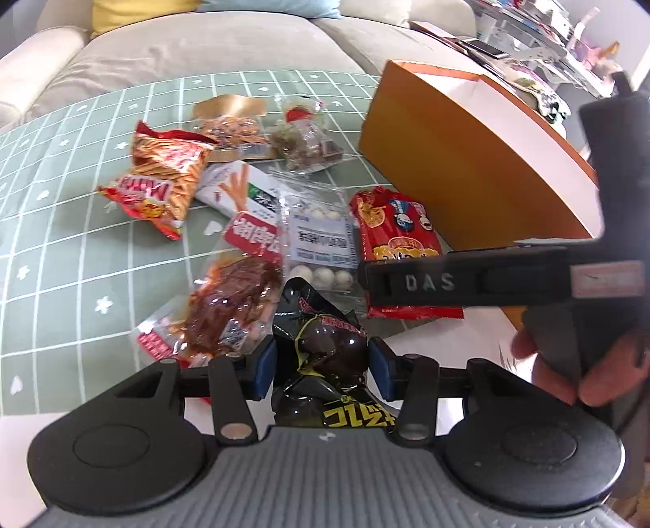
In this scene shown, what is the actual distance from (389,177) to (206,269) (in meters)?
0.206

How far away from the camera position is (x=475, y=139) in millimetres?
207

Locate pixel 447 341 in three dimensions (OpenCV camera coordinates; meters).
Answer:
(0.095, 0.055, 0.222)

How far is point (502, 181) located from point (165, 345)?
0.267 metres

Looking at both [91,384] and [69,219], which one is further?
[69,219]

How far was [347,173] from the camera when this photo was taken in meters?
0.301

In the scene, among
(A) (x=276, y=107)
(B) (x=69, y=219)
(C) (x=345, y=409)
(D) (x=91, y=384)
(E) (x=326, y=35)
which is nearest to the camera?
(C) (x=345, y=409)

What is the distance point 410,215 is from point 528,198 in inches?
4.03

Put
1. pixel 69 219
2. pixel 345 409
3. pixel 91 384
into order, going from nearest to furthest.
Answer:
pixel 345 409
pixel 91 384
pixel 69 219

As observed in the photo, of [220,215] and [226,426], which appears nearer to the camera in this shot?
[226,426]

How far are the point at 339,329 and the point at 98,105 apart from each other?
1.516 feet

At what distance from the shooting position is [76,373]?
0.146 m

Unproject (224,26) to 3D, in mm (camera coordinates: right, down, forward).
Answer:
(-243, -580, 510)

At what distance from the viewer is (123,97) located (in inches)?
12.41

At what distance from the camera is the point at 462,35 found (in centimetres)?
106.8

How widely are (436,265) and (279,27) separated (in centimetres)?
75.7

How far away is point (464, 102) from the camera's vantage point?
356 mm

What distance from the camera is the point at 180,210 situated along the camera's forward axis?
0.212m

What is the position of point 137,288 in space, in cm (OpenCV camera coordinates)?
(-13.8, 1.2, 19.0)

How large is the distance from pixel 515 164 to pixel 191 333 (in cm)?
25.7

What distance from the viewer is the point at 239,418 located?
0.213 ft

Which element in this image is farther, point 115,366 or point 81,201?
point 81,201

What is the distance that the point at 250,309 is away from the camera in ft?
0.622
